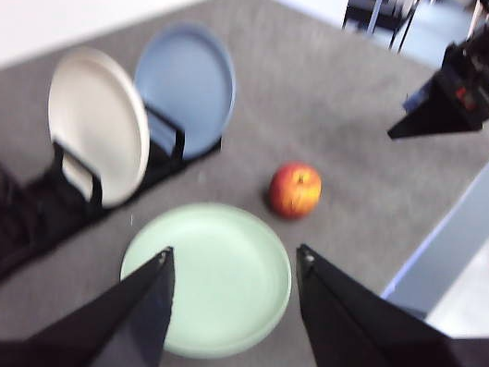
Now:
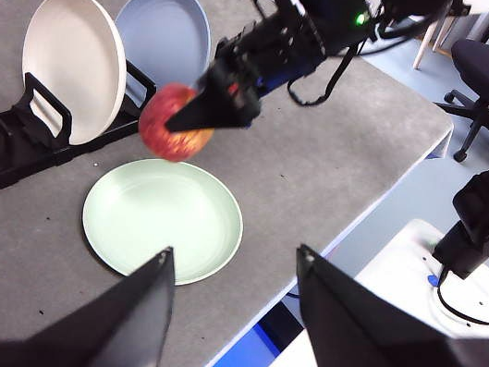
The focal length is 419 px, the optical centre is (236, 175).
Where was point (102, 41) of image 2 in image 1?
[120, 95]
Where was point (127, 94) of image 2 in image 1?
[156, 141]
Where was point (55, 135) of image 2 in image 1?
[87, 199]
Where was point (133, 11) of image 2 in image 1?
[151, 56]
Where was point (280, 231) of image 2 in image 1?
hidden
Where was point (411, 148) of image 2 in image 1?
[477, 151]
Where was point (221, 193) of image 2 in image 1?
[264, 237]
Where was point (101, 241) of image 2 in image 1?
hidden
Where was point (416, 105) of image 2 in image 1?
hidden
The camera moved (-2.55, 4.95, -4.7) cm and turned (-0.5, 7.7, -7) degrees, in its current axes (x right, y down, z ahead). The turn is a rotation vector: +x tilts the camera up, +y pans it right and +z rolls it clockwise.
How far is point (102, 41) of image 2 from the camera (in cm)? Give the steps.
Match in image 1: (120, 95)
Lens distortion: small
Without the rotation = (120, 95) rotated by (0.5, -7.7, 7) degrees = (68, 70)
Shift in x = 68 - 102 = -34 px
Pixels from centre = 68 - 236 = -168 px
Depth = (focal length * move right - pixels from centre * move ahead) / shift = (419 * (-2.55) - (-168) * (-4.7)) / (-34) = (-1068.45 - 789.6) / (-34) = -1858.05 / (-34) = 54.6 cm
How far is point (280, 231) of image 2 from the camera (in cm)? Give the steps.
Match in image 1: hidden, so can't triangulate
Estimated depth ~ 59.1 cm
